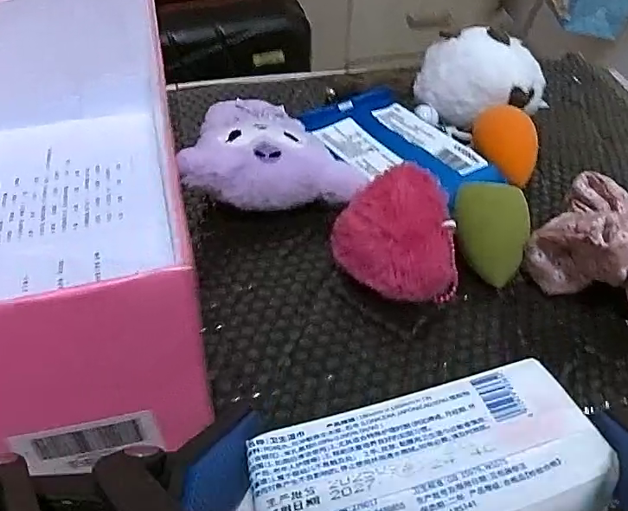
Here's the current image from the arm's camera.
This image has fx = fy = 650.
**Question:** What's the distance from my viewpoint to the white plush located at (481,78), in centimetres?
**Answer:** Roughly 39.5 cm from the viewpoint.

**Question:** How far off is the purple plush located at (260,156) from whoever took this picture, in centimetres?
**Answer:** 33.9 cm, roughly.

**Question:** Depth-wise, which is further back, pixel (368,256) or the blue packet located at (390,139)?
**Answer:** The blue packet located at (390,139) is further.

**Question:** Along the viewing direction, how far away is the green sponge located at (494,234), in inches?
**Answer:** 12.1 in or so.

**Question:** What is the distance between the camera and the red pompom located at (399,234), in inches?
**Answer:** Depth: 11.5 in.

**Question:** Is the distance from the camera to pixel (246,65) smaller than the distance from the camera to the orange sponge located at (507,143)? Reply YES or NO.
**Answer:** NO

